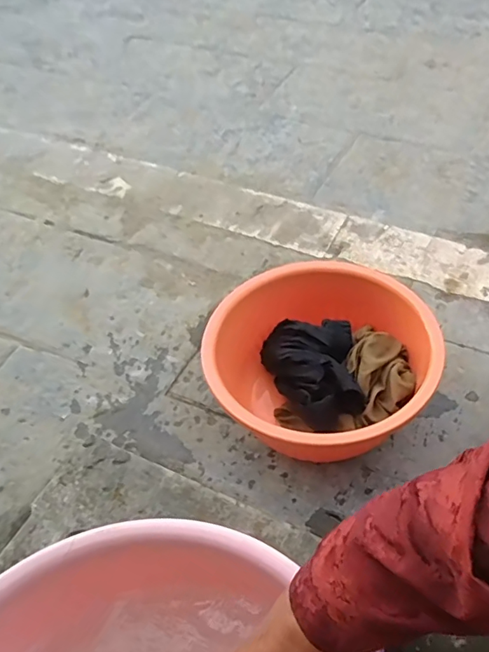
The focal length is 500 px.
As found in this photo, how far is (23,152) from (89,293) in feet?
2.043

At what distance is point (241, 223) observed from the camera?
1.192m

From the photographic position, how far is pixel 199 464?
780mm

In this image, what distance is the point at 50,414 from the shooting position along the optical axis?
87.9 centimetres

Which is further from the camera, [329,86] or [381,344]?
[329,86]

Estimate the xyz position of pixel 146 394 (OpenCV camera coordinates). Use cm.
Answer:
(-16.3, 12.6, 88.2)

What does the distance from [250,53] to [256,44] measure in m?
0.058

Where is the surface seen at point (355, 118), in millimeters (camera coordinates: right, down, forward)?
(320, -553, 1494)

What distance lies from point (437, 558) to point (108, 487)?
541 millimetres

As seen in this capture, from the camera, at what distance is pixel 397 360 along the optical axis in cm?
76.0

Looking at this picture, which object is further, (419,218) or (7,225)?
(7,225)

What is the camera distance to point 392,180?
4.138 ft

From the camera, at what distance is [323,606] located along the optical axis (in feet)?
0.978

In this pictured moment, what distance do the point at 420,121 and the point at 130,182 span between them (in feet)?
2.572

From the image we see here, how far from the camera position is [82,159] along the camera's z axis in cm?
145.3

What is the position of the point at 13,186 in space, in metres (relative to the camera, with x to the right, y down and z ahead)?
(-0.541, -0.311, 1.399)

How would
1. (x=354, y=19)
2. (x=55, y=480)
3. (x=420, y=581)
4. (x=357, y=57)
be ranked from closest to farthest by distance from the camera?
(x=420, y=581) < (x=55, y=480) < (x=357, y=57) < (x=354, y=19)

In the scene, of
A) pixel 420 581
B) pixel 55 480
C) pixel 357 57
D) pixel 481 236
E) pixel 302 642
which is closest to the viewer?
pixel 420 581

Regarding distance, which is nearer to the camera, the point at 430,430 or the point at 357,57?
the point at 430,430

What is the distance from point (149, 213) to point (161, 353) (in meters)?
0.432

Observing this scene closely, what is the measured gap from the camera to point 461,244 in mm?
1062

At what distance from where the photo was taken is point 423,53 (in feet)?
5.694

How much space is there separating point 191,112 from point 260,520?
1.288 metres
